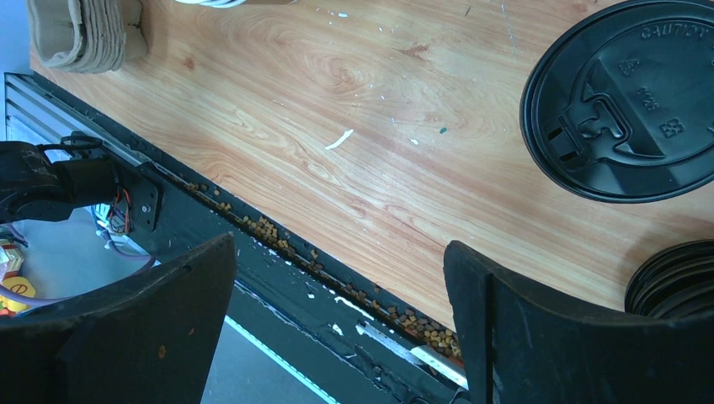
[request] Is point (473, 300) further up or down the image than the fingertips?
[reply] Point (473, 300) is further down in the image.
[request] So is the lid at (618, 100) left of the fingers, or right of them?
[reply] Right, judging by the image.
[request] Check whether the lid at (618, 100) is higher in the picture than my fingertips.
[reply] Yes.
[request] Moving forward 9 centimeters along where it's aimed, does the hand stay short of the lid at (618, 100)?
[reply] no
